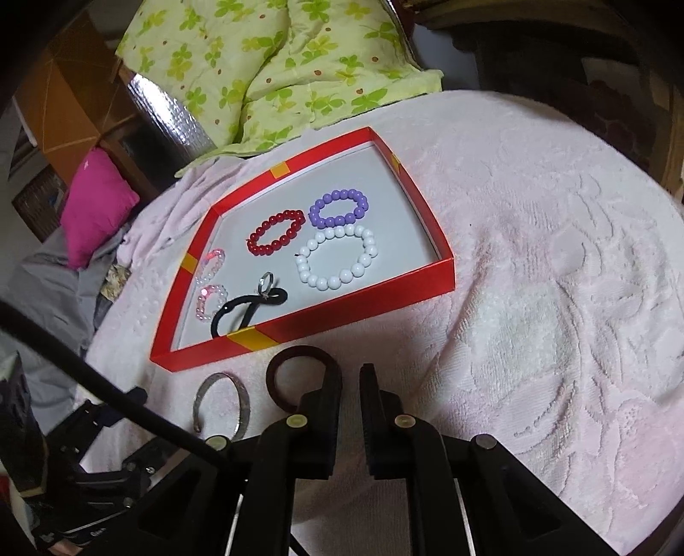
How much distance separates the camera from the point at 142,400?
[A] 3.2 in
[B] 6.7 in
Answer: B
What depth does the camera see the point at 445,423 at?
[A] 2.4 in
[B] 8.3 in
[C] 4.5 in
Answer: C
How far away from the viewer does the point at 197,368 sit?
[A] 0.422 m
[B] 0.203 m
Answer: B
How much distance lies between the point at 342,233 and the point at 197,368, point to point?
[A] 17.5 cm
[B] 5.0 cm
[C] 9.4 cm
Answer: A
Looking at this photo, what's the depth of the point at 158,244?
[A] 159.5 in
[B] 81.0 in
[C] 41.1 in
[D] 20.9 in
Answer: D
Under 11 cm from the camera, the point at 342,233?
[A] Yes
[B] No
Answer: B
